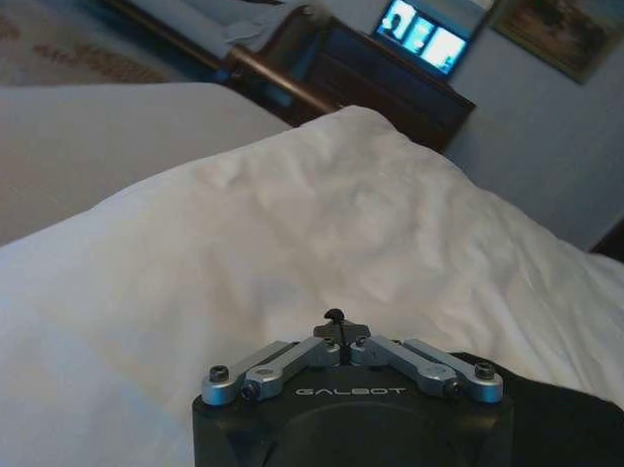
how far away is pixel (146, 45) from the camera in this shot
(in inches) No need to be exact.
Roughly 121 in from the viewpoint.
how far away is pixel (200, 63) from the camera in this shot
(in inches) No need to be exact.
Roughly 112 in from the viewpoint.
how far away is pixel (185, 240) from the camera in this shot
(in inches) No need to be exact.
Roughly 9 in from the viewpoint.
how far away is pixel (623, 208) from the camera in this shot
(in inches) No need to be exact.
Roughly 124 in from the viewpoint.
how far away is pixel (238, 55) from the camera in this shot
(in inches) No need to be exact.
Roughly 58 in from the viewpoint.
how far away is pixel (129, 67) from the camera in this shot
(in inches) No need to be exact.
Roughly 98 in from the viewpoint.
